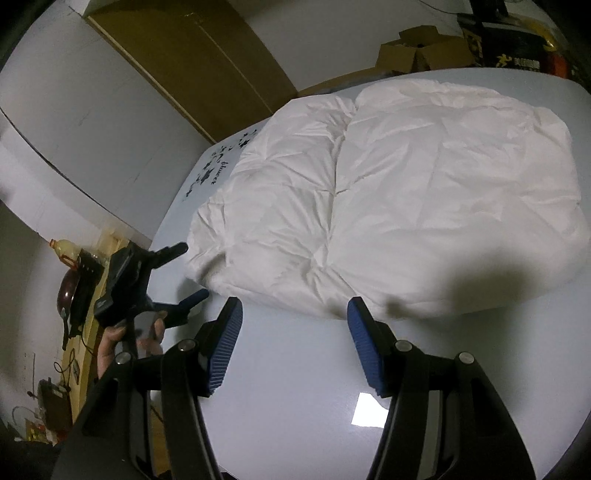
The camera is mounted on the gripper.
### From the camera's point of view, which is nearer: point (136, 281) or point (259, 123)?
Point (136, 281)

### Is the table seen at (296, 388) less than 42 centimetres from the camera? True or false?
True

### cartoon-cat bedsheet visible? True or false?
False

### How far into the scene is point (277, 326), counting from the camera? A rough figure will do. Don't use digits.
Twenty-three centimetres

